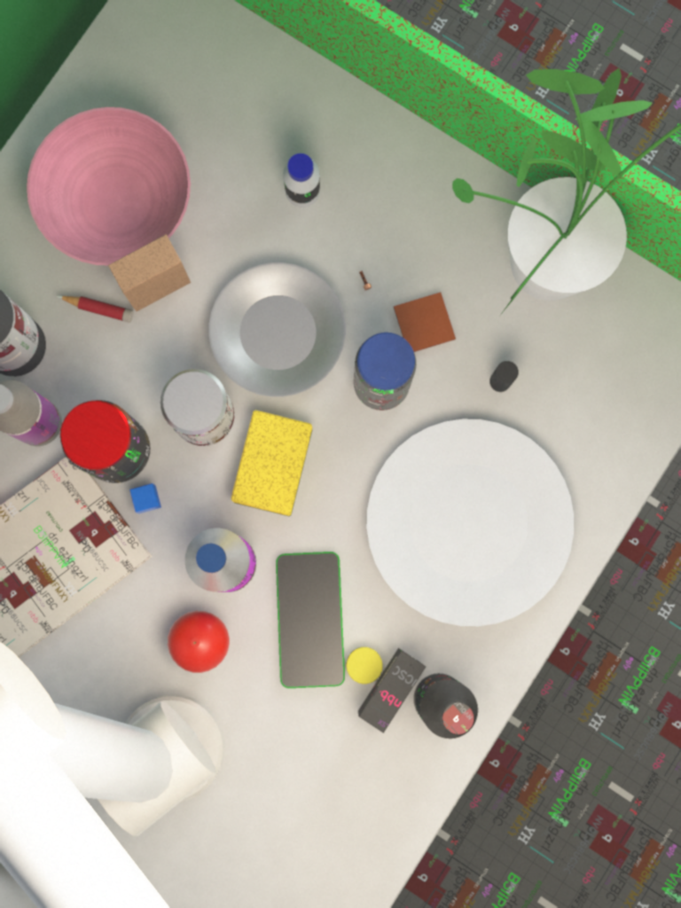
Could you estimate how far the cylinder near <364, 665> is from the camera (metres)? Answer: Seen from the camera, the cylinder near <364, 665> lies at a depth of 1.42m.
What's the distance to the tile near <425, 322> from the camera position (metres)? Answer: The estimated depth of the tile near <425, 322> from the camera is 1.49m.
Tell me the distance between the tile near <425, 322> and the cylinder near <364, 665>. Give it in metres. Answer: The distance separating the tile near <425, 322> and the cylinder near <364, 665> is roughly 0.41m.
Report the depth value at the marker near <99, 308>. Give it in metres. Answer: In this image, the depth of the marker near <99, 308> is roughly 1.48m.
